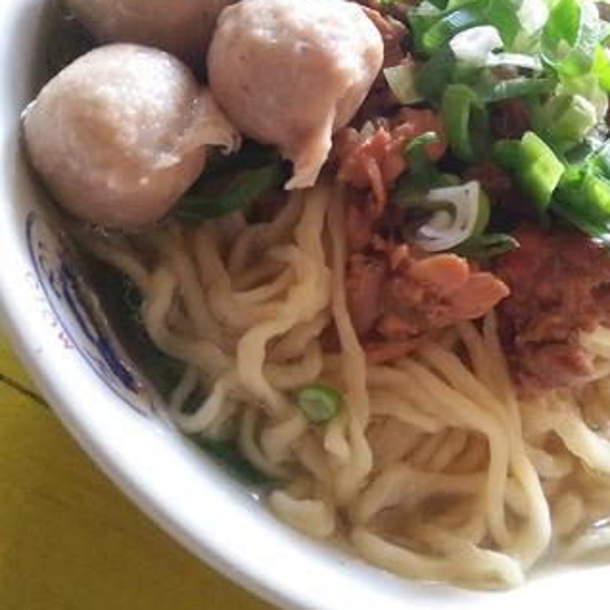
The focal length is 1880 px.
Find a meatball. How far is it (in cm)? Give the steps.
Position in the image: (123, 135)
Edge pixels: (29, 158), (219, 110)
Span in the image = √((219 - 29)² + (158 - 110)²) = 196 px
True span ≈ 3.9 cm
Depth = focal length × true span / span in the image = 1880 × 3.9 / 196 = 37.4 cm
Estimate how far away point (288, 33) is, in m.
0.379
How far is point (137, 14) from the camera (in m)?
0.394
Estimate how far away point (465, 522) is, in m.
0.407
